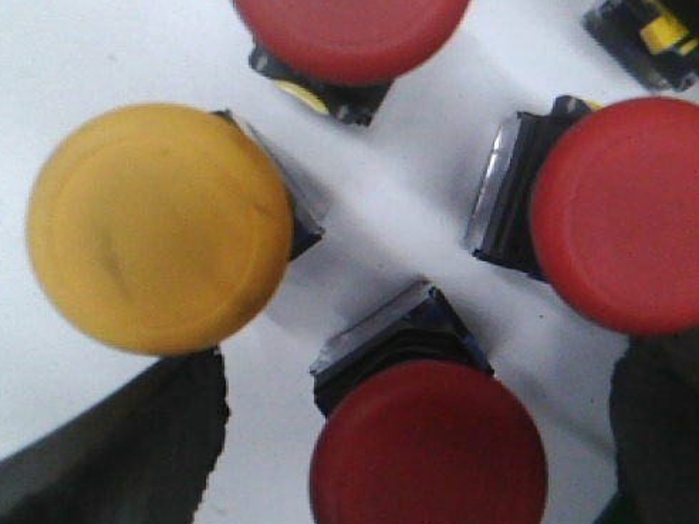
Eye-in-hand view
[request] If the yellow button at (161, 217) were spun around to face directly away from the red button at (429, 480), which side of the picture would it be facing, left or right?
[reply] left
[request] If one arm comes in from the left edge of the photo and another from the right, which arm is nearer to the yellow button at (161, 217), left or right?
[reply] left
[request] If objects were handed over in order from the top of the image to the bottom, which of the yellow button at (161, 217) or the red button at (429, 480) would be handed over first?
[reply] the yellow button
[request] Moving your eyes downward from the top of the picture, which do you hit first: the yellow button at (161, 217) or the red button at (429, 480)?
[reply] the yellow button
